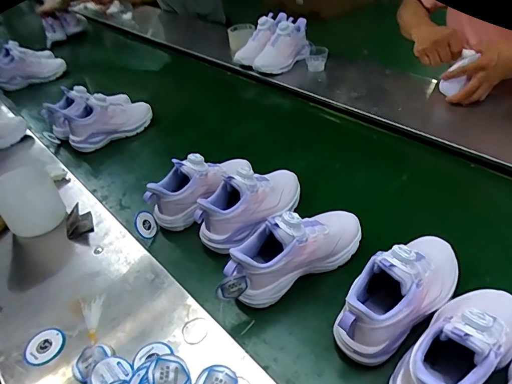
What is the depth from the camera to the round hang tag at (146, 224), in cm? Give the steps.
Opposite edges: (146, 210), (146, 239)
Actual size across the view ≈ 5.1 cm
Size in pixels = 239 - 210 = 29 px
Focal length ≈ 380 px
Distance from the camera = focal length × actual size / size in pixels = 380 × 5.1 / 29 = 66.8 cm
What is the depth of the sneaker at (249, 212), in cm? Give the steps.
Opposite edges: (199, 236), (295, 173)
Actual size across the view ≈ 19.4 cm
Size in pixels = √((295 - 199)² + (236 - 173)²) = 115 px
Distance from the camera = focal length × actual size / size in pixels = 380 × 19.4 / 115 = 64.1 cm
